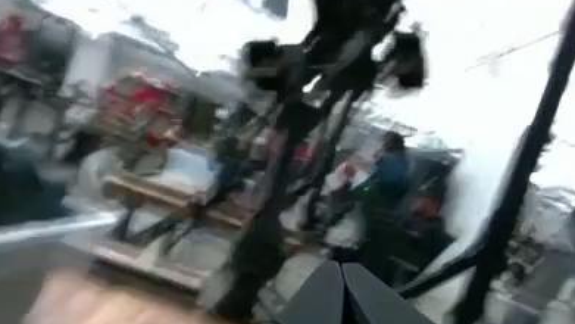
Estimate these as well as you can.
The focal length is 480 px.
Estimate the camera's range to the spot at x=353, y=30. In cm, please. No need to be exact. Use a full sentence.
From where the picture was taken, the spot at x=353, y=30 is about 52 cm away.
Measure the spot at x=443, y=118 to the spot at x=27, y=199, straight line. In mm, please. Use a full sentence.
The distance from the spot at x=443, y=118 to the spot at x=27, y=199 is 4110 mm.
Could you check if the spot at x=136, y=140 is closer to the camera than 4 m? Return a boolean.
false
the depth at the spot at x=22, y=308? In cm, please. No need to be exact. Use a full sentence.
Relative to the camera, the spot at x=22, y=308 sits at a depth of 45 cm.
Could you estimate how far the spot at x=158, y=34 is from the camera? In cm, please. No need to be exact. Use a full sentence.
From the viewpoint of this photo, the spot at x=158, y=34 is 495 cm away.
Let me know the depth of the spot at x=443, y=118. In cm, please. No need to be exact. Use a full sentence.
Seen from the camera, the spot at x=443, y=118 lies at a depth of 425 cm.
